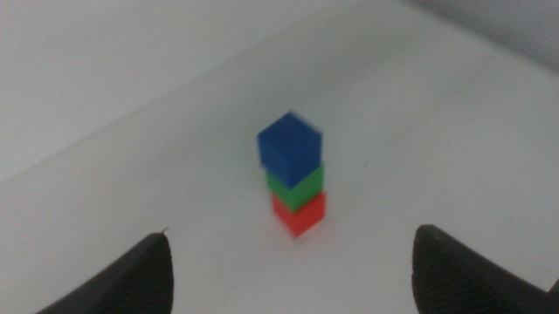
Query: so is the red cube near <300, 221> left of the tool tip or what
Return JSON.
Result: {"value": false}
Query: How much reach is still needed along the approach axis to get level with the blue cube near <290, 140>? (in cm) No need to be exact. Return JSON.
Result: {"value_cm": 28}
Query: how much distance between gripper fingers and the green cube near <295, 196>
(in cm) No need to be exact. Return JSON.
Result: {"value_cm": 33}
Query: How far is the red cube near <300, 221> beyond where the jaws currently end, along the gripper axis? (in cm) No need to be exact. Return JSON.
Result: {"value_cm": 32}
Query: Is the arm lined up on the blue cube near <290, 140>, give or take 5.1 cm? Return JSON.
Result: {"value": false}
